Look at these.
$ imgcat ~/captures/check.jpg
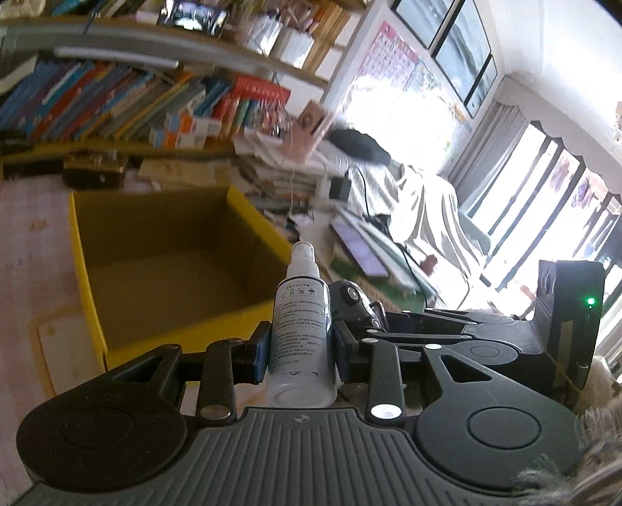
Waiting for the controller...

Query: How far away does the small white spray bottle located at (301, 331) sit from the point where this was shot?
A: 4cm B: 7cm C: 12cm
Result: C: 12cm
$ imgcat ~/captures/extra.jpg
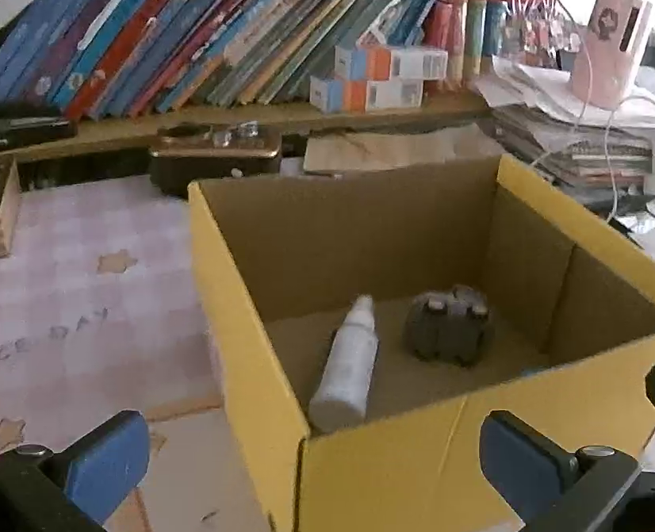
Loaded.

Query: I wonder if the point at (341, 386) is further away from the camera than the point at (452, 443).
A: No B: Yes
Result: B: Yes
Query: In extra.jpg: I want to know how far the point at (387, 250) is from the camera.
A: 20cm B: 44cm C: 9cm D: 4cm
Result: B: 44cm
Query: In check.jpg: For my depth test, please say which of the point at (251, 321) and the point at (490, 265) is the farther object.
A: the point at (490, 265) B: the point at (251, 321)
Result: A: the point at (490, 265)
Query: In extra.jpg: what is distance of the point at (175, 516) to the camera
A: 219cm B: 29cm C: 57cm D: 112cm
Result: B: 29cm
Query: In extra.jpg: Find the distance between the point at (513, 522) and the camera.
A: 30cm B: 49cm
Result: A: 30cm
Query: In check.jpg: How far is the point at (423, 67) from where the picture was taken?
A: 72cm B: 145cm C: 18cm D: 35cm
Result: B: 145cm
